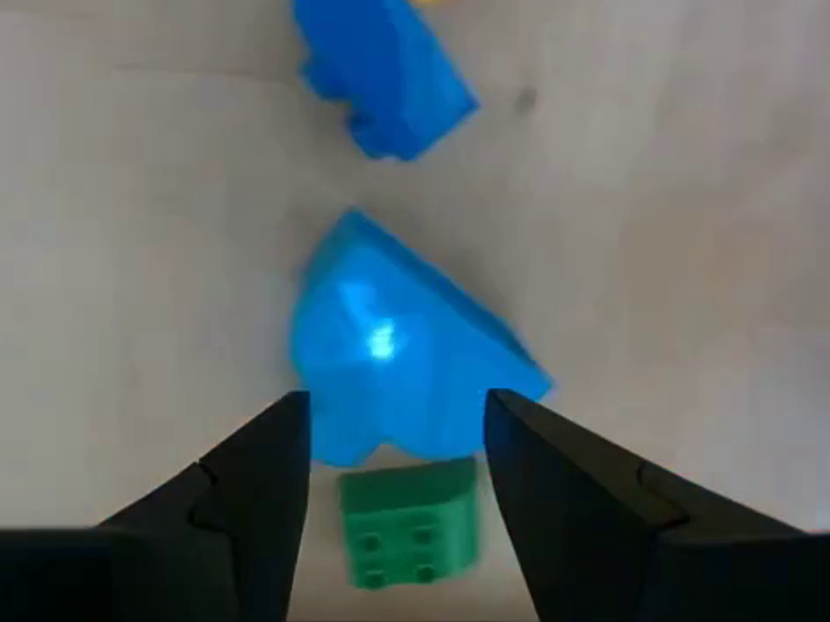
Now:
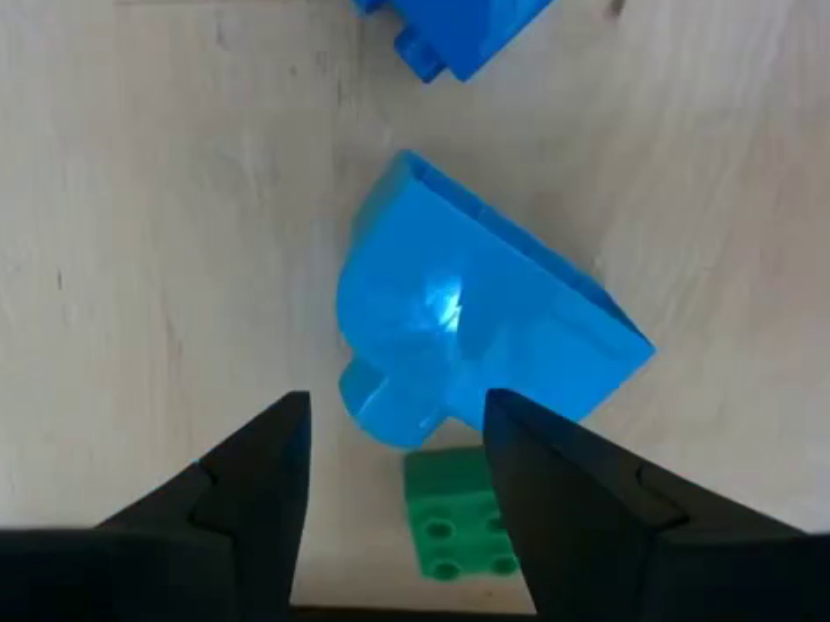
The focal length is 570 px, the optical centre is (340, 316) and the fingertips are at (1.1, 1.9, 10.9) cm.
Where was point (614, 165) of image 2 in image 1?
[525, 229]
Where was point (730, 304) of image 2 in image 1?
[610, 349]
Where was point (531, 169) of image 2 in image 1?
[459, 227]
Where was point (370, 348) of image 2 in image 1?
[319, 376]
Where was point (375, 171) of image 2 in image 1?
[325, 225]
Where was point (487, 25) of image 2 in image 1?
[427, 119]
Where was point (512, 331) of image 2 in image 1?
[438, 366]
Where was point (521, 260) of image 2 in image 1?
[448, 308]
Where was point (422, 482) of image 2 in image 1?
[357, 499]
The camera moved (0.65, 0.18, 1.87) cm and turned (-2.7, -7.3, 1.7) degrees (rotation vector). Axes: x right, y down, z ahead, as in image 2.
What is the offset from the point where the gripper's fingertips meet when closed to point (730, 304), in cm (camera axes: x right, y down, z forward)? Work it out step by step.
Match in image 1: (610, 349)
Lens distortion: small, but the point shifts too little to triangulate reliably
Depth: about 14.4 cm
Right of the camera = (x - centre x) * depth / focal length = (730 - 340) * 14.4 / 570 = 9.9 cm
Down from the camera = (y - centre y) * depth / focal length = (304 - 316) * 14.4 / 570 = -0.3 cm
From the fingertips = (right, down, depth) - fingertips = (9.9, -0.3, 14.4) - (1.1, 1.9, 10.9) = (8.8, -2.2, 3.5) cm
Between the fingers? no
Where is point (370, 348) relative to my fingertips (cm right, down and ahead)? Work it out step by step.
Match in image 1: (319, 376)
Lens distortion: small
Without the rotation = (319, 376) rotated by (2.7, 7.3, -1.7) degrees = (393, 349)
Parallax in x = 393 - 370 = 23 px
Pixels from centre = 393 - 340 = 53 px
Depth = (focal length * move right - pixels from centre * move ahead) / parallax = (570 * 0.65 - 53 * 1.87) / 23 = (370.5 - 99.11) / 23 = 271.39 / 23 = 11.8 cm
Right of the camera = (x - centre x) * depth / focal length = (370 - 340) * 11.8 / 570 = 0.6 cm
Down from the camera = (y - centre y) * depth / focal length = (348 - 316) * 11.8 / 570 = 0.7 cm
From the fingertips = (right, down, depth) - fingertips = (0.6, 0.7, 11.8) - (1.1, 1.9, 10.9) = (-0.5, -1.2, 0.9) cm
Between the fingers? maybe
